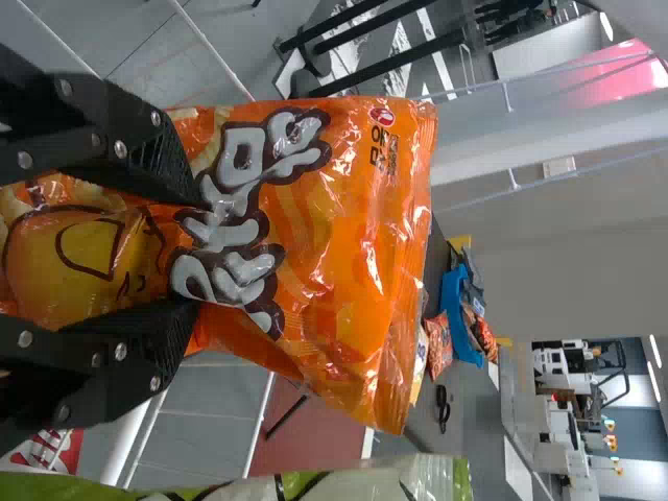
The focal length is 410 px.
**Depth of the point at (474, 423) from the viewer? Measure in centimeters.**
~428.3 cm

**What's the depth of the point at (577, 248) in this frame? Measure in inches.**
~61.7 in

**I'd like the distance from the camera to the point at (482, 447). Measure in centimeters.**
~436.0 cm

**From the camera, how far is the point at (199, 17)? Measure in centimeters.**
~169.4 cm

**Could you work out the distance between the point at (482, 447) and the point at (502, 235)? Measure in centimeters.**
~358.9 cm

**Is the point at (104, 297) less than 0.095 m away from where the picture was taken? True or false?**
false

